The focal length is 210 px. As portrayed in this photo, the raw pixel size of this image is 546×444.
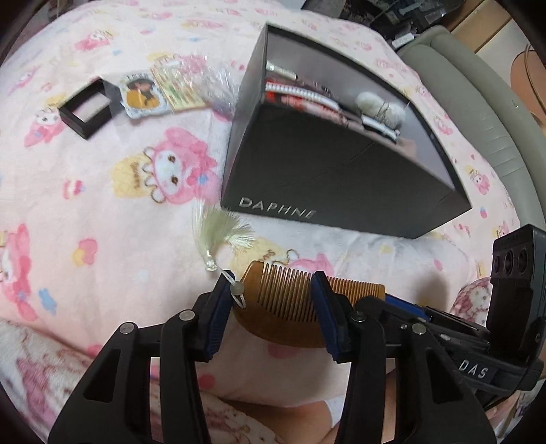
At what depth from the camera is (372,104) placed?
0.301 m

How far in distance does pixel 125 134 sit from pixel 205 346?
19.5 centimetres

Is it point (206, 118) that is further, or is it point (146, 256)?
point (206, 118)

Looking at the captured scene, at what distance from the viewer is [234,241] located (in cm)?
15.6

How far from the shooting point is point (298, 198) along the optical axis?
0.155 meters

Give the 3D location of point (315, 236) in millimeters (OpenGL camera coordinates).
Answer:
(38, -12, -181)

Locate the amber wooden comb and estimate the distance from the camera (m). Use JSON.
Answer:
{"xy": [290, 307], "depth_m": 0.121}

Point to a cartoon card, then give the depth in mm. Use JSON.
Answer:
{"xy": [143, 95], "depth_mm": 174}

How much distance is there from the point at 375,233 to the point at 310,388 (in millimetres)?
167

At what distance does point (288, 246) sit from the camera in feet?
0.548

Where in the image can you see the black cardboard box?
(341,170)

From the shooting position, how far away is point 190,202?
0.158 metres

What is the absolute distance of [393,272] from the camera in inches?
7.25

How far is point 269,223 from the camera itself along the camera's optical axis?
0.173m

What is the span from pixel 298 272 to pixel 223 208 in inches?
3.13

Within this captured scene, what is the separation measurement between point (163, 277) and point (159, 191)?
2.71 inches

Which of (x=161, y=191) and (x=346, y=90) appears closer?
(x=161, y=191)

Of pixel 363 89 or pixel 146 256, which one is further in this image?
pixel 363 89

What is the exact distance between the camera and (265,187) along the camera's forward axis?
0.144 meters

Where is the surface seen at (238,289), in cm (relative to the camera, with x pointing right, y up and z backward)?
(-1.7, -3.5, -10.7)
